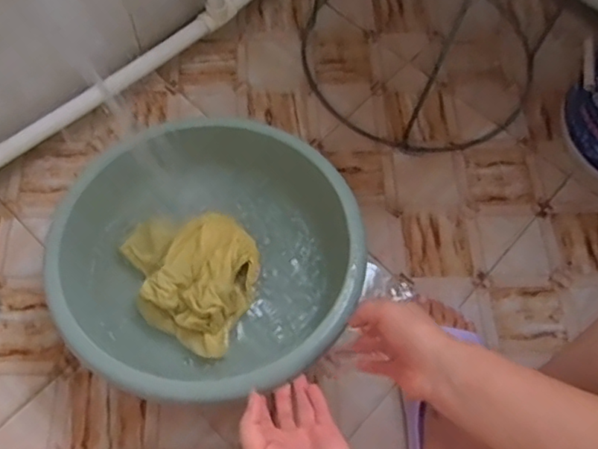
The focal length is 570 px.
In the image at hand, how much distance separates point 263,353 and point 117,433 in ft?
0.635

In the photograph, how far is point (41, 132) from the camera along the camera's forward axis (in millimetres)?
755

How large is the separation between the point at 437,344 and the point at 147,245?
39.4 cm

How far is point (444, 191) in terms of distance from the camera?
2.655 ft

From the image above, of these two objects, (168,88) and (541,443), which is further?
(168,88)

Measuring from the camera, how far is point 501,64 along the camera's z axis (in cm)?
91.6

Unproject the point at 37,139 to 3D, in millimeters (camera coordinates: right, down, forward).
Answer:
(-356, -116, 758)

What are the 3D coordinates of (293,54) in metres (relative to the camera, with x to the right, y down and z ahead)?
(-0.008, -0.263, 0.884)

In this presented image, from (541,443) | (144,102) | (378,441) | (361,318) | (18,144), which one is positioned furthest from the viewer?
(144,102)

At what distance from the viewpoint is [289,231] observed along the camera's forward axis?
72.0 centimetres

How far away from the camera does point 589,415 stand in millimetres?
379

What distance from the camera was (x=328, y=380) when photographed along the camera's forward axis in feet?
2.270

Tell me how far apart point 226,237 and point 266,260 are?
6.5 centimetres

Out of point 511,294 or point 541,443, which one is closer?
point 541,443

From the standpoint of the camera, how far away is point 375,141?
2.772ft

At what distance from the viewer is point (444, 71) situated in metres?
0.906

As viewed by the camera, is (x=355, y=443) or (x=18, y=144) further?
(x=18, y=144)

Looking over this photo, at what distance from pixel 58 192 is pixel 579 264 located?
71.3cm

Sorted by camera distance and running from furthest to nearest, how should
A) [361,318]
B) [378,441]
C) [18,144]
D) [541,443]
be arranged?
[18,144]
[378,441]
[361,318]
[541,443]

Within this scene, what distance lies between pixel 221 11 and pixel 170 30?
0.090m

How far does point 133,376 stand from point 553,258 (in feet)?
1.857

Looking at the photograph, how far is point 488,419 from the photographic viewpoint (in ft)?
1.356

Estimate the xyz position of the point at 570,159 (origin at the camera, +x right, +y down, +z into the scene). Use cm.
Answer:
(39.1, -9.4, 84.2)
